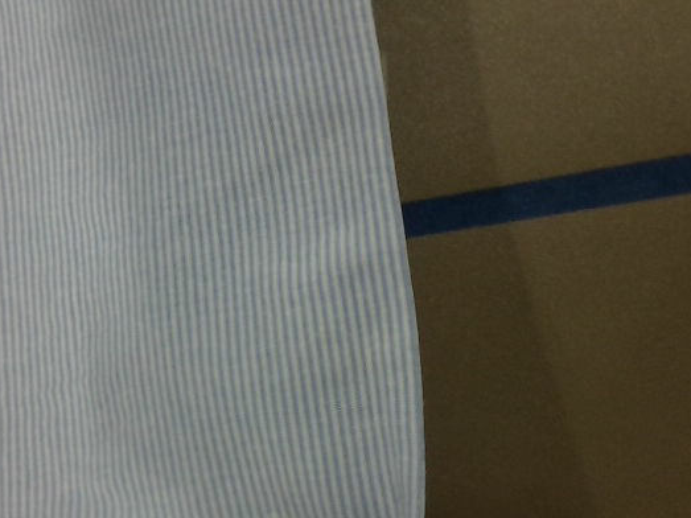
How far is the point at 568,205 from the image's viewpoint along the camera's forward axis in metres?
0.16

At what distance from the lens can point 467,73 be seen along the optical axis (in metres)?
0.16

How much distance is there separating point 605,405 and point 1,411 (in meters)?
0.18

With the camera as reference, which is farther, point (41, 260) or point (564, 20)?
point (41, 260)

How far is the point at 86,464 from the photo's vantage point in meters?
0.18

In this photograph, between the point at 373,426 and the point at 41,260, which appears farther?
the point at 41,260

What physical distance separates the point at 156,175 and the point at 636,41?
13.4 centimetres

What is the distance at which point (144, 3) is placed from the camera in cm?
17.8

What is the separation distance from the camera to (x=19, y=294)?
186 mm

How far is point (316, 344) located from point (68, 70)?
4.38 inches

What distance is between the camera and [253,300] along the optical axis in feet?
0.56

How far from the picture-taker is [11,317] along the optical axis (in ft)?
0.61

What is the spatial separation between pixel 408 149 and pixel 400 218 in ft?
0.06

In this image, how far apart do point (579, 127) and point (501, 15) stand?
3.6 centimetres

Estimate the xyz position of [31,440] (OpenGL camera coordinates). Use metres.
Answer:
(-0.096, -0.055, -0.185)

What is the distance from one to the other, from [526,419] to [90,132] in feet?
0.49

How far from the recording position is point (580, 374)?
0.16 meters

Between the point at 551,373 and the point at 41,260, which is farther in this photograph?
the point at 41,260

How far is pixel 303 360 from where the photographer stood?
0.549 ft

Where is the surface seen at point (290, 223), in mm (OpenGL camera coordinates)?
(-16, 10, -171)

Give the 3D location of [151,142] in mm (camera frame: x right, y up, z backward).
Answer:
(-57, 34, -178)
